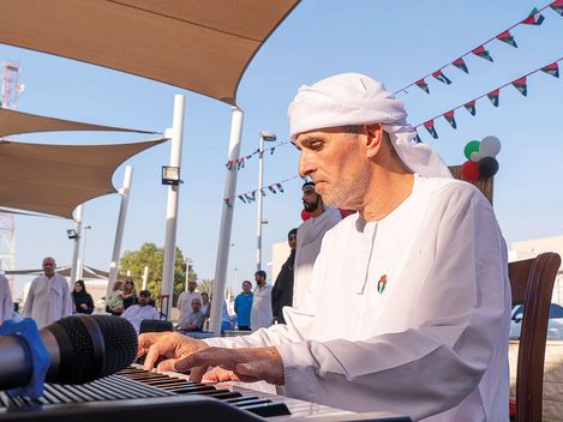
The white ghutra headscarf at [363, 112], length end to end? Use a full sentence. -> The longest visible dimension of the white ghutra headscarf at [363, 112] is 0.39 m.
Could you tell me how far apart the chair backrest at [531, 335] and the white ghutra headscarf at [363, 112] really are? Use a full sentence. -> The distance separating the chair backrest at [531, 335] and the white ghutra headscarf at [363, 112] is roughly 0.62 m.
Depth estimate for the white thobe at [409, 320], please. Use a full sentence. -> The depth of the white thobe at [409, 320] is 2.03 m.
